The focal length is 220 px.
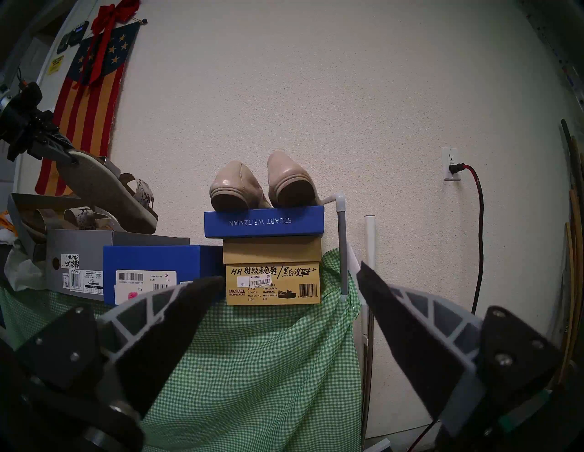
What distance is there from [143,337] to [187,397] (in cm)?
37.8

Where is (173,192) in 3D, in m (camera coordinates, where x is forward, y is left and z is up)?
(0.661, 0.353, 0.090)

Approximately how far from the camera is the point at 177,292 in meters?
0.084

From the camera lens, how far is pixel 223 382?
0.322 m

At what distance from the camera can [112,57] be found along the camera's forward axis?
0.662 metres

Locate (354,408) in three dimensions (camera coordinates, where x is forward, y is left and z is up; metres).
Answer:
(0.330, -0.112, -0.319)

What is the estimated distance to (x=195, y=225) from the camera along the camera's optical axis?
0.659 metres

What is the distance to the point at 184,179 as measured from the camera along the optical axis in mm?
662

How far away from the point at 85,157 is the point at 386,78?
0.846m

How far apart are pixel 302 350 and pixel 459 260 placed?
24.97 inches

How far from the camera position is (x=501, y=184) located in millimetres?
674

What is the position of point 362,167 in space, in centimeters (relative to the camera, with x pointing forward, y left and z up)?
(66.9, -22.7, 16.6)

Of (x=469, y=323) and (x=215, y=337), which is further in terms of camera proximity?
(x=215, y=337)

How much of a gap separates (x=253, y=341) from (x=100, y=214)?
387mm

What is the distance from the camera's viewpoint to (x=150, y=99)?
0.666 m

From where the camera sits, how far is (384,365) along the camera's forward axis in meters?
0.618

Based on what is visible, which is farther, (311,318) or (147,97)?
(147,97)

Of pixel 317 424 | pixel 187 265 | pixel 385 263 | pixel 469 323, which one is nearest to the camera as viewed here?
pixel 469 323

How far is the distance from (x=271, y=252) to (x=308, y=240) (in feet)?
0.183

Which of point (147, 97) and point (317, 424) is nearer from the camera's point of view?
point (317, 424)

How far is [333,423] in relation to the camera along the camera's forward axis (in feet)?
1.057

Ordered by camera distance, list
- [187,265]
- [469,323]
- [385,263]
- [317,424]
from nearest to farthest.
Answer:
1. [469,323]
2. [187,265]
3. [317,424]
4. [385,263]

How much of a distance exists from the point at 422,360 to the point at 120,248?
0.367 m
